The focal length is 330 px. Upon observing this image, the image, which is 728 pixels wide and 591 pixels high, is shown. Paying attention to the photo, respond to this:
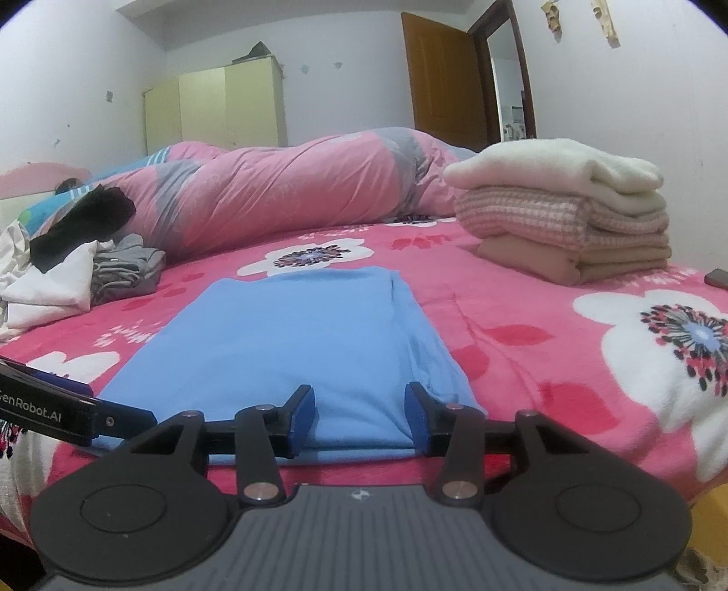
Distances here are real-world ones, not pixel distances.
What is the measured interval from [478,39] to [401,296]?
9.869 feet

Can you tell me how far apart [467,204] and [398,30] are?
2.656m

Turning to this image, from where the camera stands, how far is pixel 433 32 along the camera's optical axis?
187.0cm

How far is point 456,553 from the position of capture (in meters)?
0.041

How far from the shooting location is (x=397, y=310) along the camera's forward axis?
26.3cm

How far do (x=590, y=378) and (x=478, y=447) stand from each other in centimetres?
13.9

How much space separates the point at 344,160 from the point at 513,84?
2.598 metres

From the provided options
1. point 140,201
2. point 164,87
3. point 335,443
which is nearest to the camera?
point 335,443

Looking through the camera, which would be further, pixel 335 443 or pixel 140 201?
pixel 140 201

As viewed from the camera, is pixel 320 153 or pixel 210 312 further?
pixel 320 153

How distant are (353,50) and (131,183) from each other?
7.791 ft

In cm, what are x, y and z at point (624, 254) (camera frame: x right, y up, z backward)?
(32.1, 7.0, -32.2)

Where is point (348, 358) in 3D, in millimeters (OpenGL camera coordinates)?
(-8, -27, -198)

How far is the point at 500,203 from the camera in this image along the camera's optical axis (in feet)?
1.343

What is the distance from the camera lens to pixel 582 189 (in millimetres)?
279

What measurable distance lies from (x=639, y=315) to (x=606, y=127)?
1479mm

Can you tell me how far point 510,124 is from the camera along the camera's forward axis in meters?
2.590

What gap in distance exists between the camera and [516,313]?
0.875 ft

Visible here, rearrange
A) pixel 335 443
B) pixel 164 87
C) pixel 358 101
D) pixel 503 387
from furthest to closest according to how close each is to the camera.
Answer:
1. pixel 358 101
2. pixel 164 87
3. pixel 503 387
4. pixel 335 443

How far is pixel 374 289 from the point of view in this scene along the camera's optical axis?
0.313 metres

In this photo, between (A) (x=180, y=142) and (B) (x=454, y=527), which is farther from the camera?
(A) (x=180, y=142)

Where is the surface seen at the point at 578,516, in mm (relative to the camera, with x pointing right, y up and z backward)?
(39, -37, -44)

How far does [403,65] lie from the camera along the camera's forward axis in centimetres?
218.7
